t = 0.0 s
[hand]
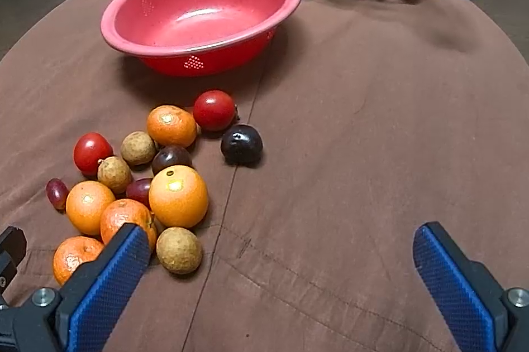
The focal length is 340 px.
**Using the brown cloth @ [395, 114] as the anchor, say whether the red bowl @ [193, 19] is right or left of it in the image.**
Left.

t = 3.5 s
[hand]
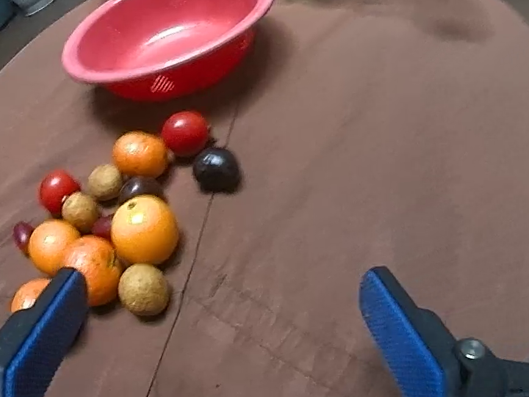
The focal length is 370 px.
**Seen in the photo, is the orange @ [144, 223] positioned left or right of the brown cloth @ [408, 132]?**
Left.

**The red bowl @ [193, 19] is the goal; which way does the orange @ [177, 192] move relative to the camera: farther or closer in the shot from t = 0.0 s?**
Farther.

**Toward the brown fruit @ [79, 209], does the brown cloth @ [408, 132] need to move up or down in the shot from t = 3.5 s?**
Down.

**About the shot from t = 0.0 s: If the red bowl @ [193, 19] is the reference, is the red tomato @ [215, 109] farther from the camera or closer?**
Closer.

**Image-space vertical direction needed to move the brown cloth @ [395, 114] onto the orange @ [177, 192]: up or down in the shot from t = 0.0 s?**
Down.

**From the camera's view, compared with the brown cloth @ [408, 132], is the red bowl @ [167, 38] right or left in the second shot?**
Left.

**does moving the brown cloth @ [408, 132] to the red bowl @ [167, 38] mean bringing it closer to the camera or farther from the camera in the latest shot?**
Farther.

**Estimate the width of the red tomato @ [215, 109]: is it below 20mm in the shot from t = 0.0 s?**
No.

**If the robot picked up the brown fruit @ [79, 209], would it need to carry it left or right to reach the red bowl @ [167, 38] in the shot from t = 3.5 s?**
Right.

